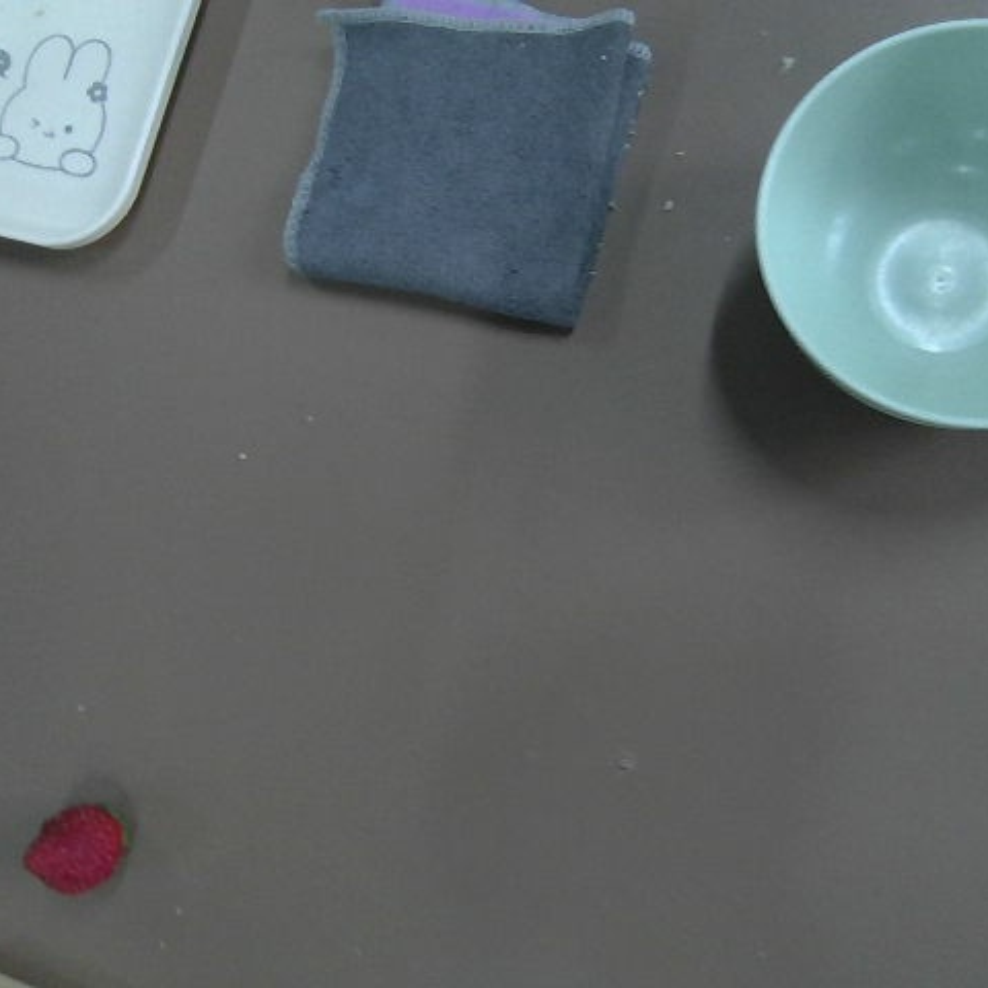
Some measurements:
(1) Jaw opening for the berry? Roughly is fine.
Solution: 0.03 metres
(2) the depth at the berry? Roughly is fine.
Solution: 0.35 metres
